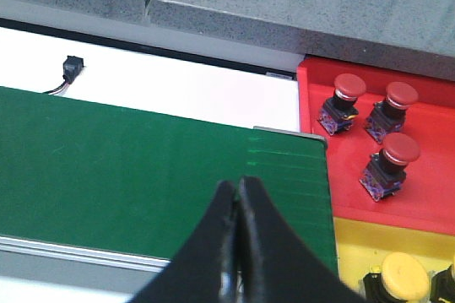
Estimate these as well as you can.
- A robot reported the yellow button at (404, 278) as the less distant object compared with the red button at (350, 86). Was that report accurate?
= yes
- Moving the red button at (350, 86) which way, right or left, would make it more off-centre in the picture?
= right
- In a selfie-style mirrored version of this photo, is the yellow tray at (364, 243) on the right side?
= no
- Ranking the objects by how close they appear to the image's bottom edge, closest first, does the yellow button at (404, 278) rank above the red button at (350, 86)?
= yes
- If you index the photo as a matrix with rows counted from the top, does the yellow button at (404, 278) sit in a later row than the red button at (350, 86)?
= yes
